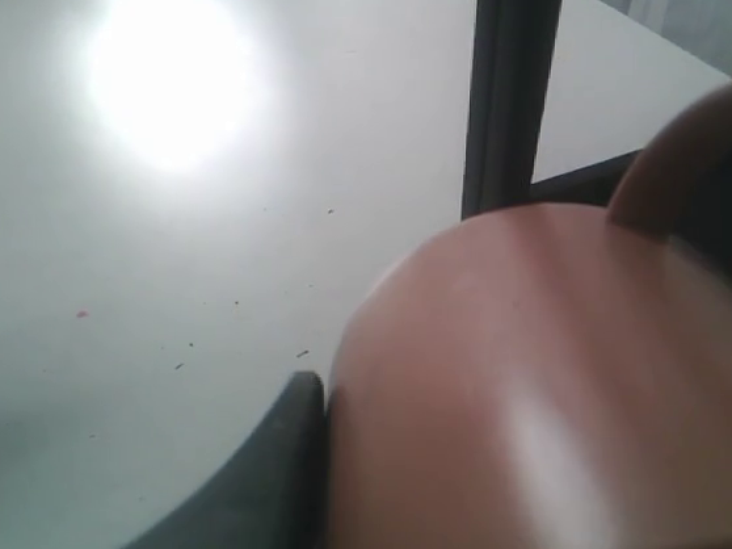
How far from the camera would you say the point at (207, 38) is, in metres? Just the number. 0.684
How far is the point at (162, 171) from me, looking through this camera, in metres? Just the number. 0.523
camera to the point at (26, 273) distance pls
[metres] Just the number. 0.452
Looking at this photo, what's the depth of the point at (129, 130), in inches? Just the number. 22.4
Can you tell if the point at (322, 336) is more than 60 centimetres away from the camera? No
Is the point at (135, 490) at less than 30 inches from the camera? Yes
